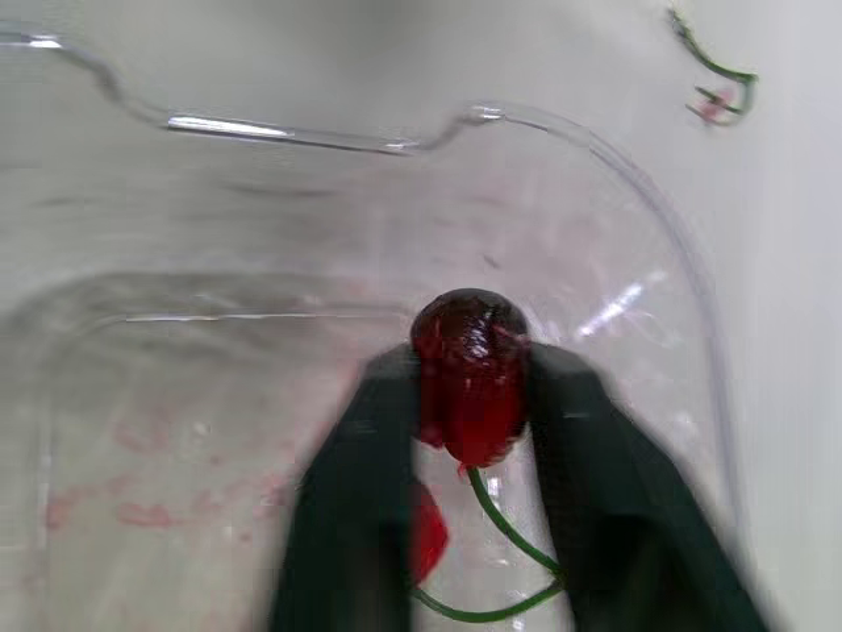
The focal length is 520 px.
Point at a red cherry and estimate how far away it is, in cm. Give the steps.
Location: (469, 335)
Endpoints: (469, 289), (469, 465)
Apparent size = 465 - 289 = 176 px
Real size ≈ 3.2 cm
Depth = focal length · real size / apparent size = 520 · 3.2 / 176 = 9.5 cm
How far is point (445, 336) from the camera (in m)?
0.091
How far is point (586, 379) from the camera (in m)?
0.081
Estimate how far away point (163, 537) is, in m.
0.123
